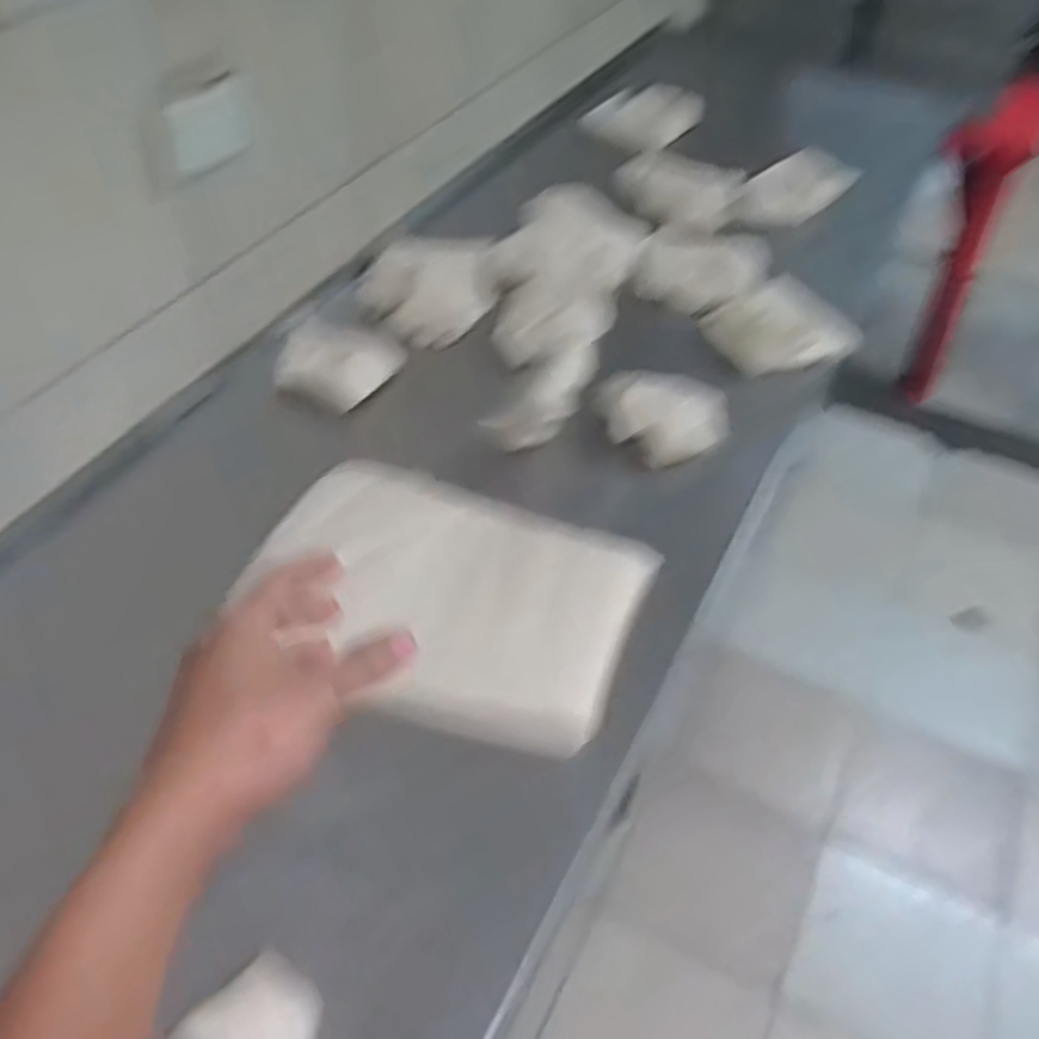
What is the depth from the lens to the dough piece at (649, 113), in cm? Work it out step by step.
Opposite edges: (579, 124), (704, 99)
True size parallel to the image plane ≈ 22.1 cm
Size in the image = √((704 - 579)² + (124 - 99)²) = 127 px
Focal length ≈ 960 px
Depth = focal length · true size / size in the image = 960 · 22.1 / 127 = 167.1 cm
